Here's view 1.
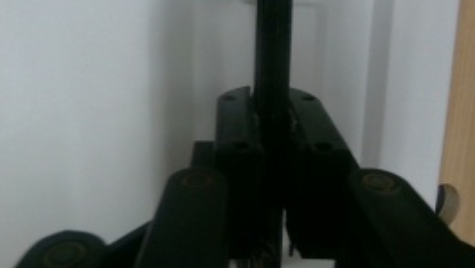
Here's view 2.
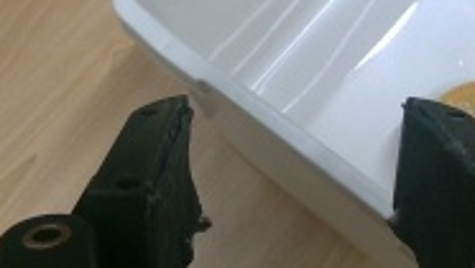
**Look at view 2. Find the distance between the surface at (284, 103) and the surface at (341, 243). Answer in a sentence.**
The surface at (341, 243) lies at a distance from the surface at (284, 103) of about 0.08 metres.

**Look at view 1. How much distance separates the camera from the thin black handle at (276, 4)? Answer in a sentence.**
The camera sees the thin black handle at (276, 4) at a depth of 0.08 metres.

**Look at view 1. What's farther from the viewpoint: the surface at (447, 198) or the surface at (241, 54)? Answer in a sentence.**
Of the surface at (447, 198) and the surface at (241, 54), the one farther from the camera is the surface at (447, 198).

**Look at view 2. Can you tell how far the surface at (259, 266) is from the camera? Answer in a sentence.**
The distance between the camera and the surface at (259, 266) comes out to 0.27 metres.

